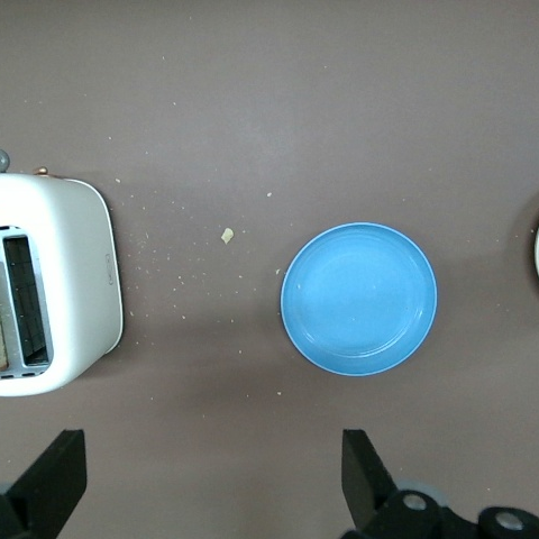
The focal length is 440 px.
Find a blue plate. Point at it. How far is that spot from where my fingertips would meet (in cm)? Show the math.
Where the fingertips would meet: pixel (215, 438), depth: about 16.4 cm
Blue plate: pixel (359, 283), depth: about 56.6 cm
Ahead = object depth - fingertip depth = 56.6 - 16.4 = 40.2 cm
Right of the fingertips: about 16.3 cm
Down from the fingertips: about -5.0 cm
Total distance = sqrt(ahead^2 + right^2 + down^2) = sqrt(40.2^2 + 16.3^2 + (-5.0)^2) = 43.7 cm
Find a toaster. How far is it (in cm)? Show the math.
Position in the image: (40, 225)
Edge pixels: (13, 173), (44, 392)
Apparent size = sqrt((44 - 13)^2 + (392 - 173)^2) = 221 px
Real size: about 21.6 cm
Depth = focal length * real size / apparent size = 440 * 21.6 / 221 = 43.0 cm
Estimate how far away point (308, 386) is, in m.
0.592
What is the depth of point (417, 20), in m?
0.527
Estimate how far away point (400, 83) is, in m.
0.537
